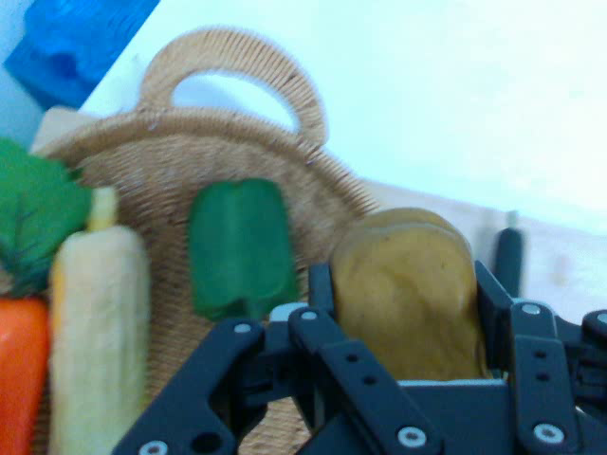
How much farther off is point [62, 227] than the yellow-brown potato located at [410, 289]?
16.3cm
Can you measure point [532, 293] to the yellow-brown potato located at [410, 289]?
26.0cm
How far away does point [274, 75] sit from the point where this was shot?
30.3cm
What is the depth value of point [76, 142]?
32.8cm
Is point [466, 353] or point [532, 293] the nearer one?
point [466, 353]
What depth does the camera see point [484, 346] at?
16.3cm
